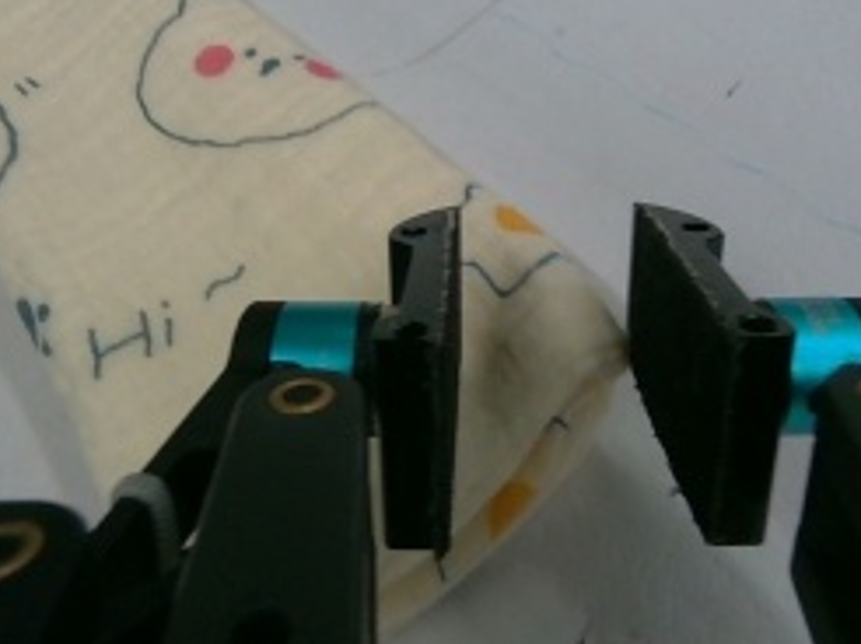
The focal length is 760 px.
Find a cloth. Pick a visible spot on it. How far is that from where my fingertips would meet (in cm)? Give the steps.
Where the fingertips would meet: pixel (528, 288), depth ≈ 11.2 cm
Cloth: pixel (183, 176), depth ≈ 13.5 cm
Forward = object depth − fingertip depth = 13.5 − 11.2 = 2.3 cm
Right of the fingertips ≈ -5.9 cm
Down from the fingertips ≈ -1.9 cm
Straight-line distance = √(forward² + right² + down²) = √(2.3² + (-5.9)² + (-1.9)²) = 6.6 cm
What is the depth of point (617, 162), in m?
0.141
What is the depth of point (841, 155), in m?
0.132
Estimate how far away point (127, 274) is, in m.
0.125
